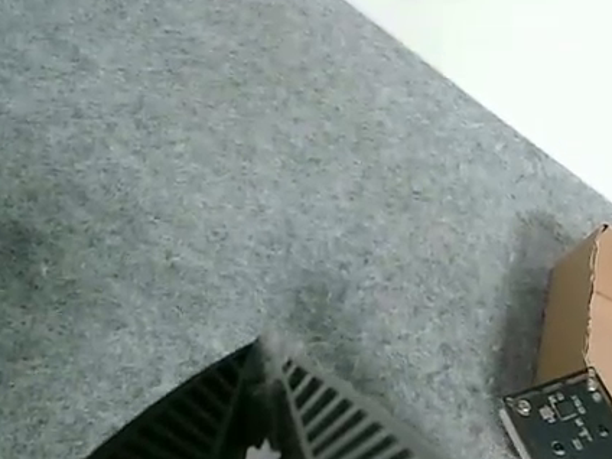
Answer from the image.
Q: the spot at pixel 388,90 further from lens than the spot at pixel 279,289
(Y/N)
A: Y
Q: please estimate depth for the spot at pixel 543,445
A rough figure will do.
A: Approximately 8 inches
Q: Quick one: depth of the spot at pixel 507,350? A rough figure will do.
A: Approximately 14 inches
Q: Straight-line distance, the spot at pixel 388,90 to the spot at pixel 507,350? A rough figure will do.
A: Approximately 8 inches
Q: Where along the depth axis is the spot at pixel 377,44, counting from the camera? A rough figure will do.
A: Approximately 19 inches
